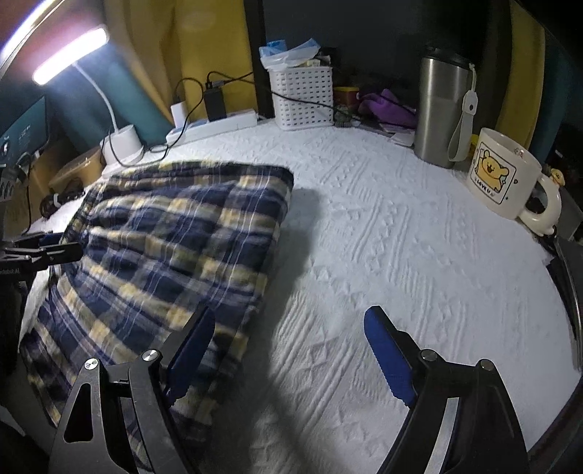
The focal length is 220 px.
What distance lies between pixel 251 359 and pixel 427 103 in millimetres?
333

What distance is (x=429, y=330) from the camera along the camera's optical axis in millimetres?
122

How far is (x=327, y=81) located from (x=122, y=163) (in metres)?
0.429

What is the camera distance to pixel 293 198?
222 mm

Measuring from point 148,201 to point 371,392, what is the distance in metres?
0.229

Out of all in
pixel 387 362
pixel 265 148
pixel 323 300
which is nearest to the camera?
pixel 387 362

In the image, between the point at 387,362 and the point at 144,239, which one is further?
the point at 144,239

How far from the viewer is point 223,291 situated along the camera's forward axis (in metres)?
0.139

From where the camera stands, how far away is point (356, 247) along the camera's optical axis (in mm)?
174

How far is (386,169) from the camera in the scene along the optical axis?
0.248 m

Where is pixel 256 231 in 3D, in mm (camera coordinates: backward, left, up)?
(-164, 25, 14)

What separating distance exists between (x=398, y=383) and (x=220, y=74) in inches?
19.79

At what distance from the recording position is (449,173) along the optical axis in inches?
9.41

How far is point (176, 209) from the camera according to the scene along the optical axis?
6.68 inches

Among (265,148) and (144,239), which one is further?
(265,148)

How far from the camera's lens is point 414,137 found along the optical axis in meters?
0.294

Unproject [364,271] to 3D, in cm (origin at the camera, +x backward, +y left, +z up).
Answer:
(-15.8, -5.5, -1.6)

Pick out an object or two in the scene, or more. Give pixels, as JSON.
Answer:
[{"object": "bear mug", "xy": [503, 175]}]
